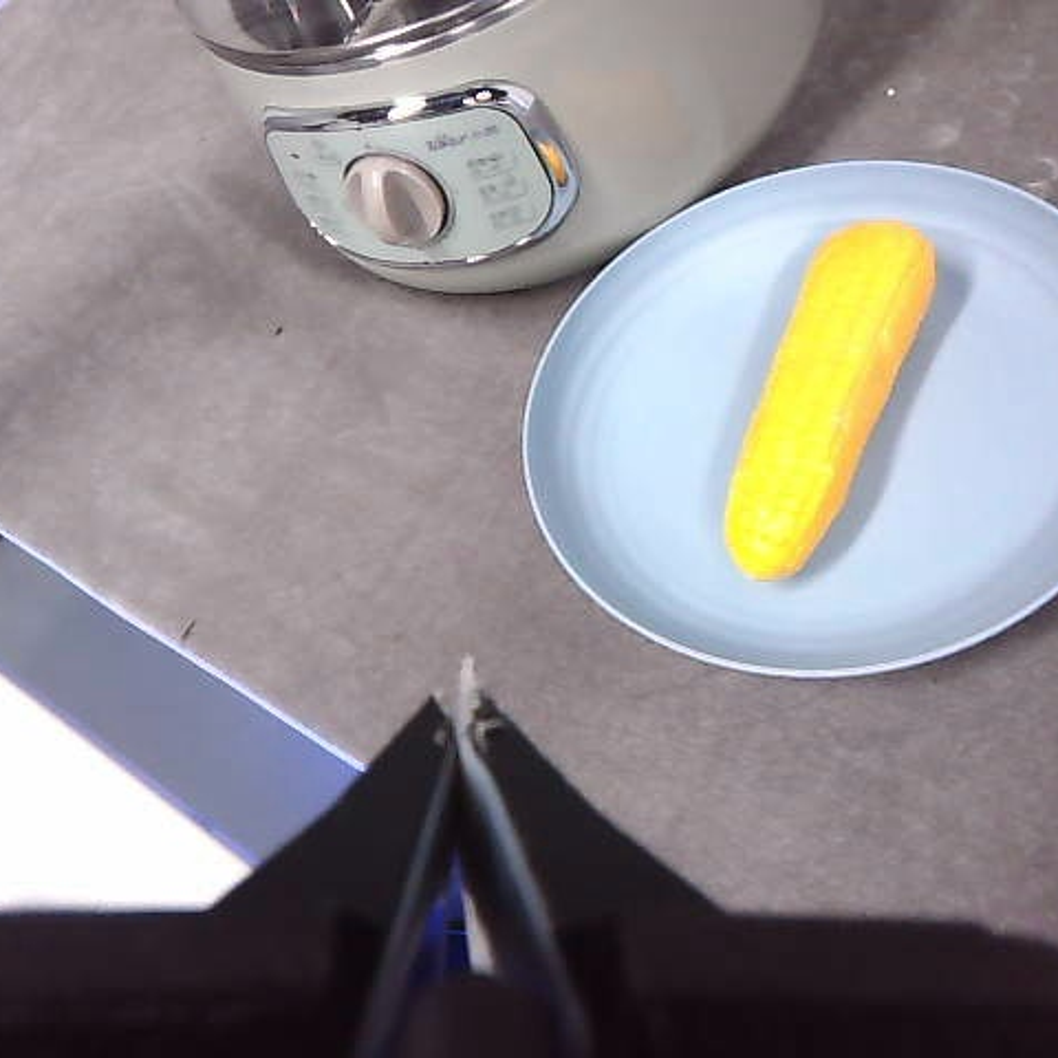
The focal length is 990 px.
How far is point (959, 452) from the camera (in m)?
0.323
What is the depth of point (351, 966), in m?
0.061
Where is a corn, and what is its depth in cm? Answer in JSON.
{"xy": [867, 292], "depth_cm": 32.2}
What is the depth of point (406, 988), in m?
0.088
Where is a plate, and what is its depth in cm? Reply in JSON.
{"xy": [1003, 463], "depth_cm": 31.5}
